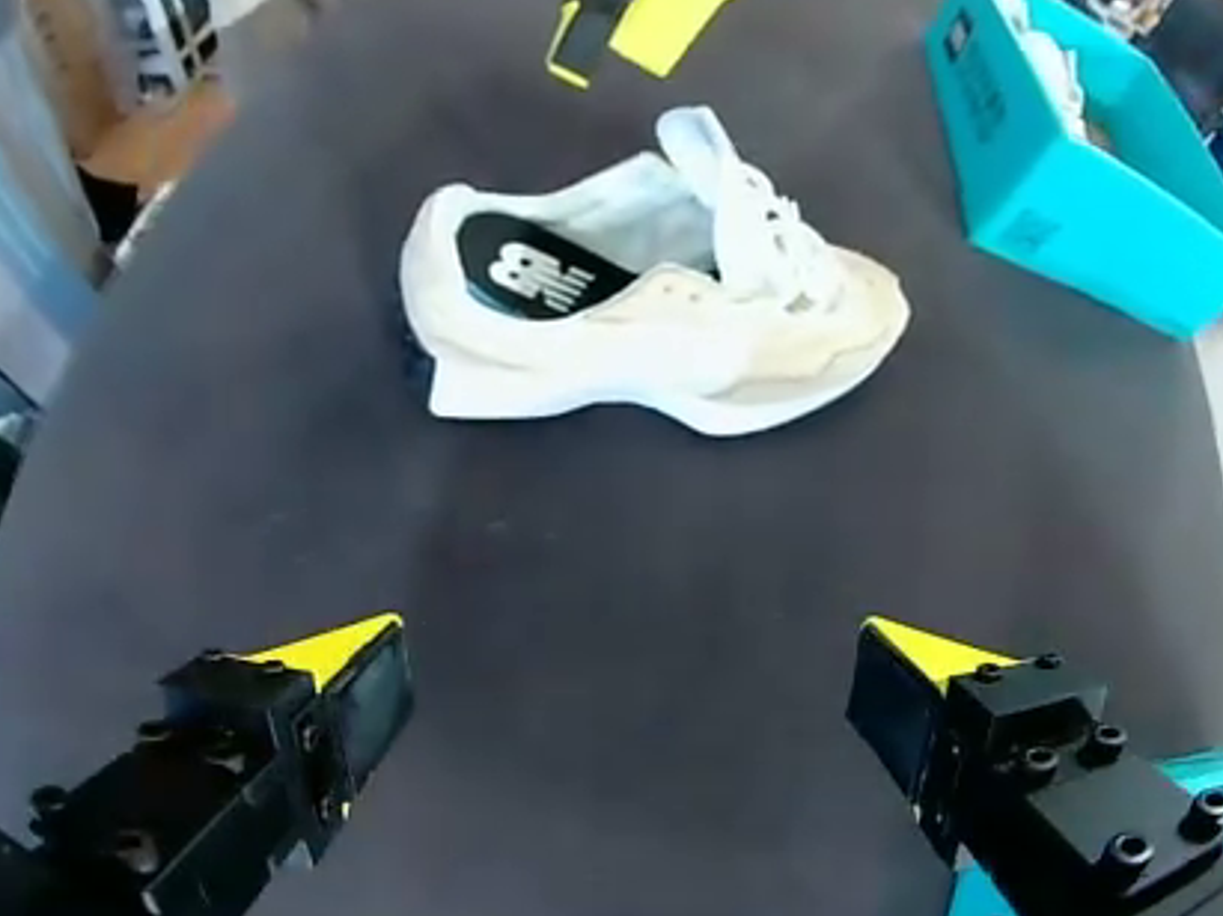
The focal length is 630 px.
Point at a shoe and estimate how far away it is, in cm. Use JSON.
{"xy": [668, 286], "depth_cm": 26.2}
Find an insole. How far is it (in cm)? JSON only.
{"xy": [528, 272], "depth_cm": 29.6}
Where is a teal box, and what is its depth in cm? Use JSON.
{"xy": [1138, 227], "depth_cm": 37.4}
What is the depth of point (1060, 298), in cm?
45.3
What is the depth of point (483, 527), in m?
0.313
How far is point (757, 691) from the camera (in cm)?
29.4
